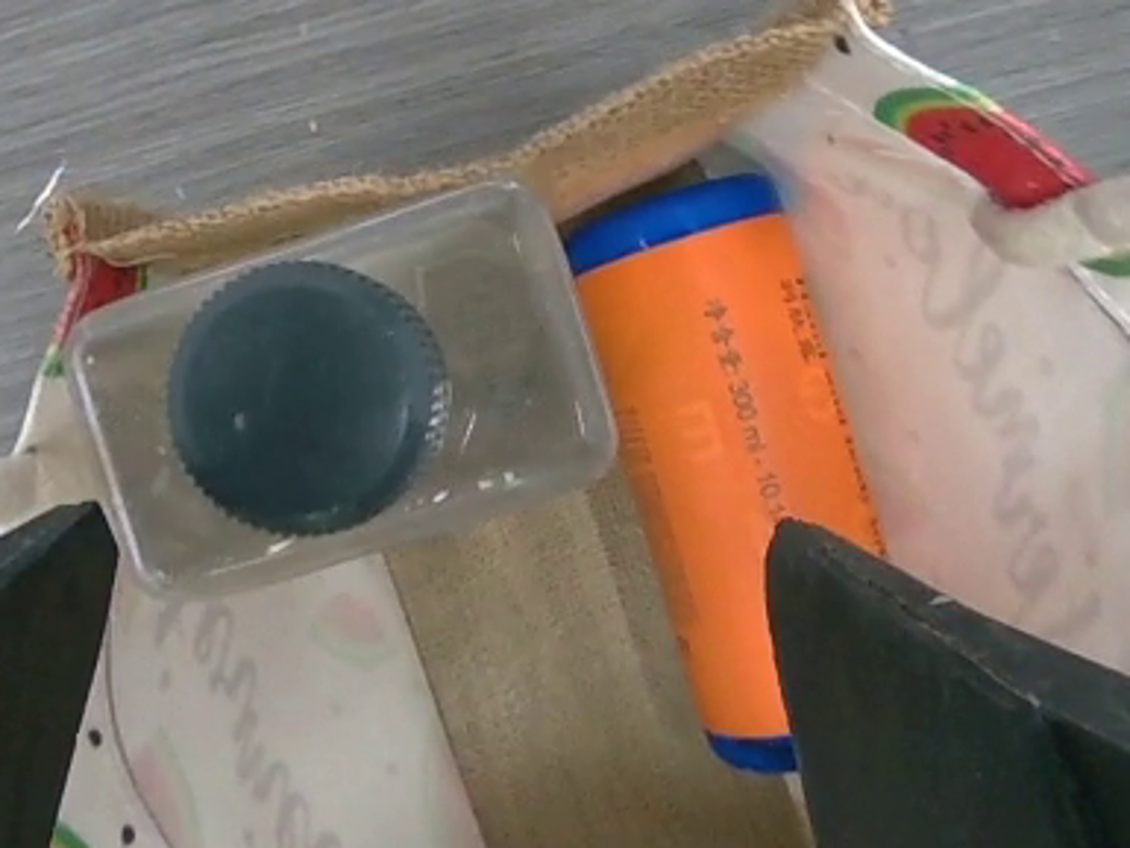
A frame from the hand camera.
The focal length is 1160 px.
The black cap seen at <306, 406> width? 35 mm
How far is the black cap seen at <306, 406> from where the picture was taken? 142 mm
